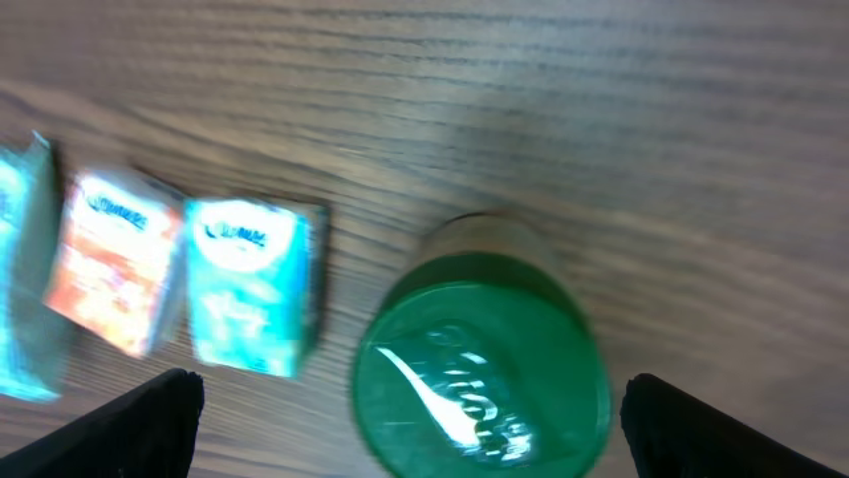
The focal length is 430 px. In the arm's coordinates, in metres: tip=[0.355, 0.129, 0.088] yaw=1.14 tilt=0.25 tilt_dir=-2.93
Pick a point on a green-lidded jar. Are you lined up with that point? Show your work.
Green-lidded jar: at (482, 392)
Spot straight below the gripper: (427, 369)
Error right in the picture ≈ 0.013 m
Error up in the picture ≈ -0.005 m
Picture right, in the arm's axes = (cos(yaw), sin(yaw)) = (cos(1.14), sin(1.14)) = (0.418, 0.909)
Picture up, in the arm's axes = (-sin(yaw), cos(yaw)) = (-0.909, 0.418)
Move = error right · picture right + error up · picture up = 0.013 · (0.418, 0.909) + (-0.005) · (-0.909, 0.418) = (0.010, 0.010) m
Target = tip + move = (0.355, 0.129) + (0.010, 0.010) = (0.365, 0.139) m
Length of the move = √(0.010² + 0.010²) = 0.014 m
Lined up (within 0.02 m)? 0.014 < 0.02, so yes
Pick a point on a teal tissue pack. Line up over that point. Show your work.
Teal tissue pack: at (252, 316)
Spot straight below the gripper: (427, 369)
Error right in the picture ≈ -0.081 m
Error up in the picture ≈ -0.017 m (as if seen from straight overhead; perspective puts the point's pixel above the landing spot)
Picture right, in the arm's axes = (cos(yaw), sin(yaw)) = (cos(1.14), sin(1.14)) = (0.418, 0.909)
Picture up, in the arm's axes = (-sin(yaw), cos(yaw)) = (-0.909, 0.418)
Move = error right · picture right + error up · picture up = -0.081 · (0.418, 0.909) + (-0.017) · (-0.909, 0.418) = (-0.018, -0.081) m
Target = tip + move = (0.355, 0.129) + (-0.018, -0.081) = (0.337, 0.048) m
Length of the move = √((-0.018)² + (-0.081)²) = 0.083 m
Lined up to begin with (within 0.02 m)? 0.083 ≥ 0.02, so no
